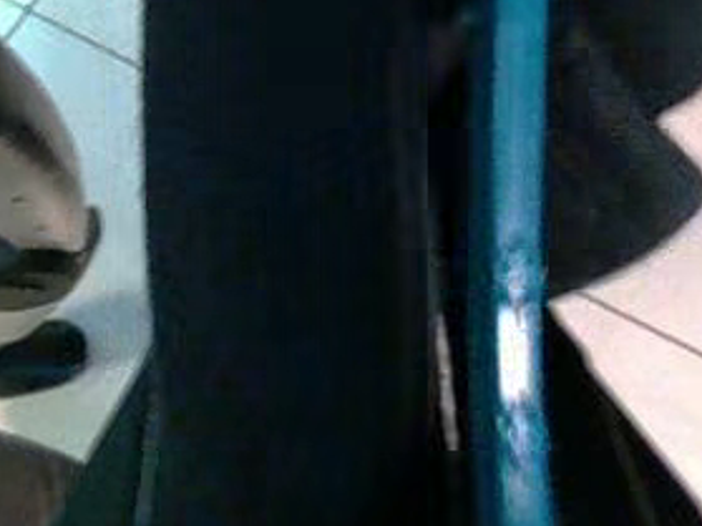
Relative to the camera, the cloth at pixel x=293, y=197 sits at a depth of 6.5 cm.
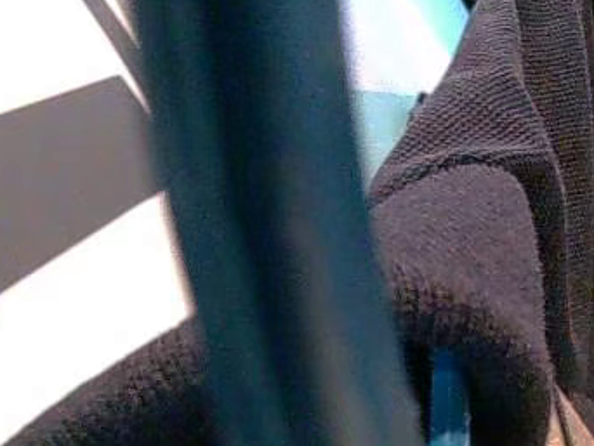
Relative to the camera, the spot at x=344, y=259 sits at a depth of 6.8 cm.
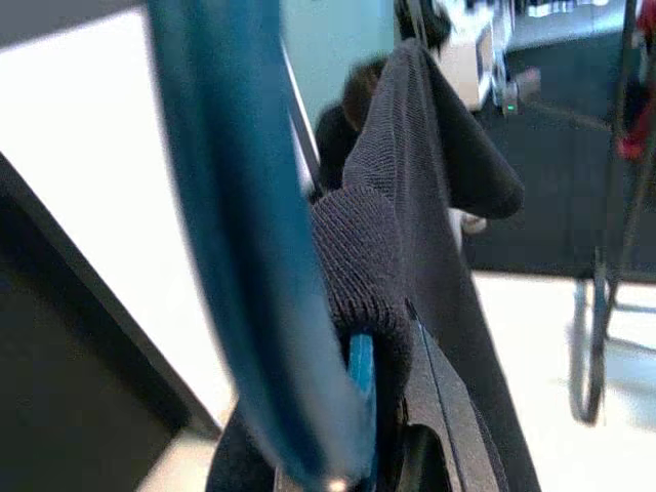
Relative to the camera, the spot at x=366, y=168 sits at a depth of 12.6 cm.
